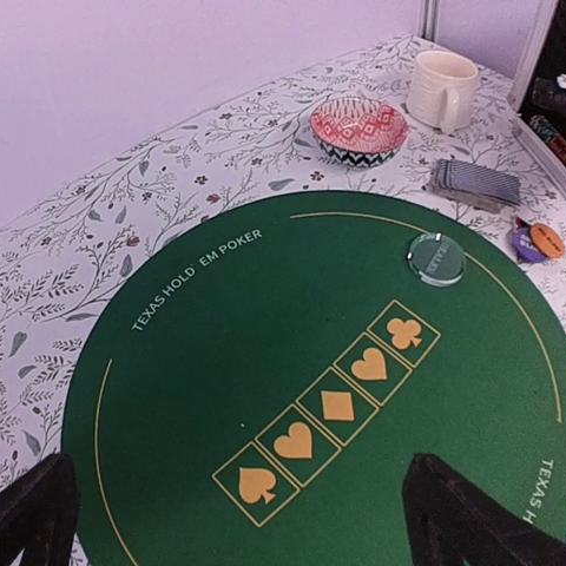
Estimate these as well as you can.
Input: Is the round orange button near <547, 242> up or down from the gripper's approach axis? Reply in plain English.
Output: For pointing at the round orange button near <547, 242>, the required vertical shift in the gripper's frame is down.
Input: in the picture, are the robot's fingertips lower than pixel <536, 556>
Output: No.
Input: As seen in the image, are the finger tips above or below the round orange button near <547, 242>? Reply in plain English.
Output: The finger tips appear below the round orange button near <547, 242> in the image.
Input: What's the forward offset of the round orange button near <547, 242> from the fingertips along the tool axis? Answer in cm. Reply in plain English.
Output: The approach depth from the fingertips to the round orange button near <547, 242> is about 26.6 centimeters.
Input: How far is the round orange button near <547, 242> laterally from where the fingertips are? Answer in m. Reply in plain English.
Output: The side-to-side move that centers the gripper on the round orange button near <547, 242> is 0.329 meters right.
